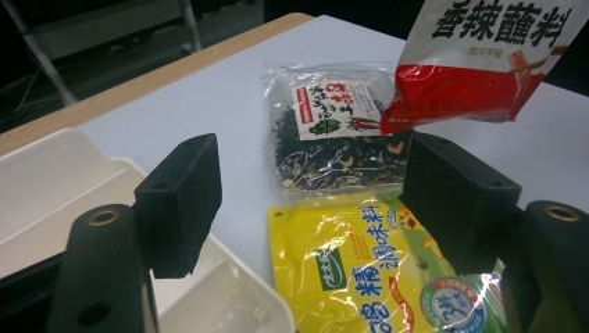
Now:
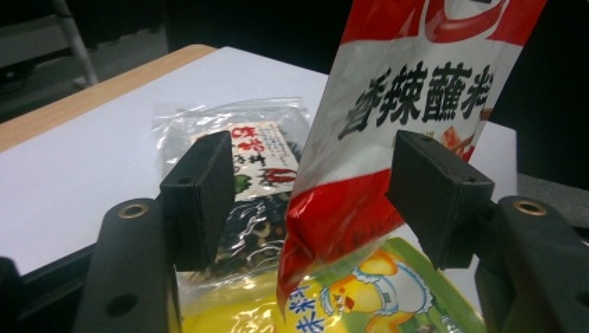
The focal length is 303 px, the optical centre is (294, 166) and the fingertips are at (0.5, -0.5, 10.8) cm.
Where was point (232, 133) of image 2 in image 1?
[326, 88]
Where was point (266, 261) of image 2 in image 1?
[347, 185]
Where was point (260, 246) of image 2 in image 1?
[344, 172]
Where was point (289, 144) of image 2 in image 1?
[375, 102]
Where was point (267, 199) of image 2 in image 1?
[352, 139]
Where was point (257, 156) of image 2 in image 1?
[347, 107]
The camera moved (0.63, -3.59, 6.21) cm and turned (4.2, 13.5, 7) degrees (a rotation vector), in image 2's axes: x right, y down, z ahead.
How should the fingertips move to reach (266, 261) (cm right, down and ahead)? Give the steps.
In image 1: (347, 185)
Lens distortion: small
Without the rotation = (347, 185) rotated by (-4.2, -13.5, -7) degrees = (279, 205)
Parallax in y = 205 - 261 = -56 px
Pixels from centre = 205 - 166 = 39 px
Depth = (focal length * move down - pixels from centre * move ahead) / parallax = (303 * (-3.59) - 39 * 6.21) / (-56) = (-1087.77 - 242.19) / (-56) = -1329.96 / (-56) = 23.7 cm
Right of the camera = (x - centre x) * depth / focal length = (266 - 294) * 23.7 / 303 = -2.2 cm
Down from the camera = (y - centre y) * depth / focal length = (261 - 166) * 23.7 / 303 = 7.4 cm
From the fingertips = (right, down, depth) - fingertips = (-2.2, 7.4, 23.7) - (0.5, -0.5, 10.8) = (-2.7, 7.9, 12.9) cm
Between the fingers? no
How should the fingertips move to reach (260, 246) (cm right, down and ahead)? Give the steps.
In image 1: (344, 172)
Lens distortion: small
Without the rotation = (344, 172) rotated by (-4.2, -13.5, -7) degrees = (274, 192)
Parallax in y = 192 - 246 = -54 px
Pixels from centre = 192 - 166 = 26 px
Depth = (focal length * move down - pixels from centre * move ahead) / parallax = (303 * (-3.59) - 26 * 6.21) / (-54) = (-1087.77 - 161.46) / (-54) = -1249.23 / (-54) = 23.1 cm
Right of the camera = (x - centre x) * depth / focal length = (260 - 294) * 23.1 / 303 = -2.6 cm
Down from the camera = (y - centre y) * depth / focal length = (246 - 166) * 23.1 / 303 = 6.1 cm
From the fingertips = (right, down, depth) - fingertips = (-2.6, 6.1, 23.1) - (0.5, -0.5, 10.8) = (-3.1, 6.6, 12.3) cm
Between the fingers? no
